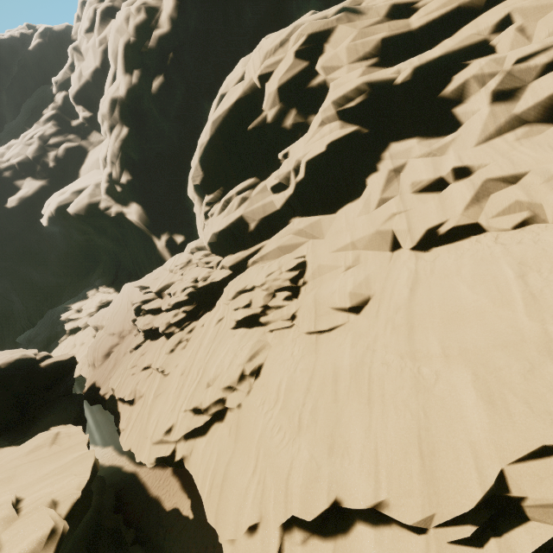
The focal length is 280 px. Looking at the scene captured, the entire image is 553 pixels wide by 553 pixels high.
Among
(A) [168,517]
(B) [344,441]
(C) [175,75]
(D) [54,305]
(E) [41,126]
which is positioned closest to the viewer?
(B) [344,441]

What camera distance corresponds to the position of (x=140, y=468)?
25.3m

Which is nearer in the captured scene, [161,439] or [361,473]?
[361,473]

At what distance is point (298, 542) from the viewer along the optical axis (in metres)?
6.39

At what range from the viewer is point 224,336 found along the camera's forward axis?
13648 millimetres

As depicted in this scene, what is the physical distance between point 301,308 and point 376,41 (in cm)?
1172

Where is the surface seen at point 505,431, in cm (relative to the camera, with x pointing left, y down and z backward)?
(-403, 273, -487)

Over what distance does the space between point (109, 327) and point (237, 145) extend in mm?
19123

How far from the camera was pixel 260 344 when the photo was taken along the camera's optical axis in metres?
12.1

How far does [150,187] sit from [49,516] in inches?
1314

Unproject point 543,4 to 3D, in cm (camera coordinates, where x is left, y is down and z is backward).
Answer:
(-878, -892, -908)

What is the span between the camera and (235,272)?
17562 mm

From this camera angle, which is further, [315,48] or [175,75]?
[175,75]

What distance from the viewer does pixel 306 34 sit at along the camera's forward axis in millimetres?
13227

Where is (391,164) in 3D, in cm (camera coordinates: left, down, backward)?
(-480, -466, -1152)

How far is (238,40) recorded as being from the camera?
27.8m

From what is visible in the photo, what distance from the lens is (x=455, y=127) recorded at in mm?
10383

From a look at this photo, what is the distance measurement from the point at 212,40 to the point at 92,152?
28.9 m

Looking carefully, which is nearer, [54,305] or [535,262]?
[535,262]

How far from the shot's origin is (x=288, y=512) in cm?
660

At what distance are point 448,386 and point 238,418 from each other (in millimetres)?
7042

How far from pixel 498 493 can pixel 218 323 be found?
1268 centimetres

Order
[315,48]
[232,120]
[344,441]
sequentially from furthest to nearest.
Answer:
[232,120], [315,48], [344,441]
